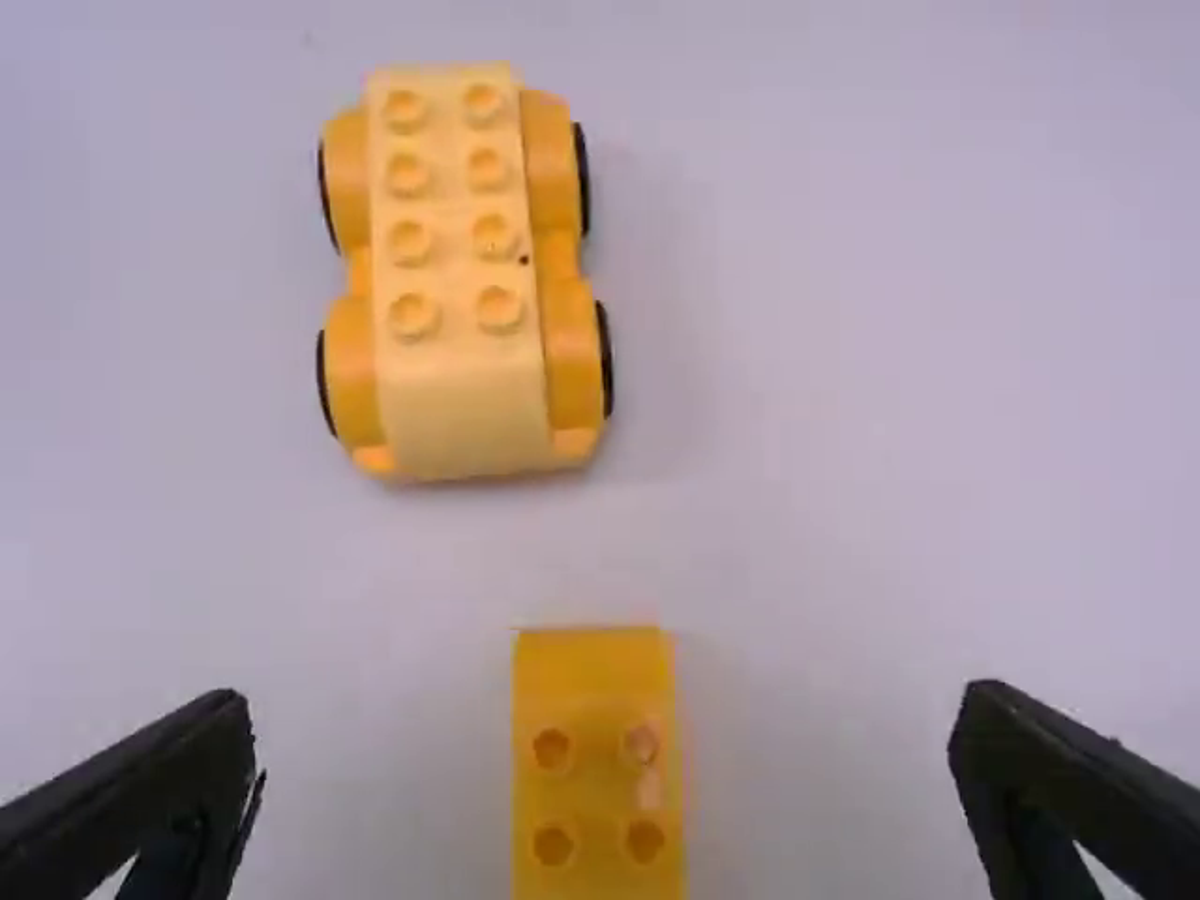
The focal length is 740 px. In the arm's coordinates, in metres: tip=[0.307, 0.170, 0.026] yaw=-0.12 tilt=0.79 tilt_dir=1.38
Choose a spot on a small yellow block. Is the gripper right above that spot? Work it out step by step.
Small yellow block: at (597, 685)
Spot straight below the gripper: (593, 724)
Gap right in the image ≈ 0.000 m
Gap up in the image ≈ 0.006 m
Image right, in the arm's axes = (cos(yaw), sin(yaw)) = (cos(-0.12), sin(-0.12)) = (0.993, -0.120)
Image up, in the arm's axes = (-sin(yaw), cos(yaw)) = (0.120, 0.993)
Move = gap right × image right + gap up × image up = 0.000 × (0.993, -0.120) + 0.006 × (0.120, 0.993) = (0.001, 0.006) m
Target = tip + move = (0.307, 0.170) + (0.001, 0.006) = (0.308, 0.176) m
Length of the move = √(0.001² + 0.006²) = 0.006 m
Lined up (within 0.02 m)? 0.006 < 0.02, so yes
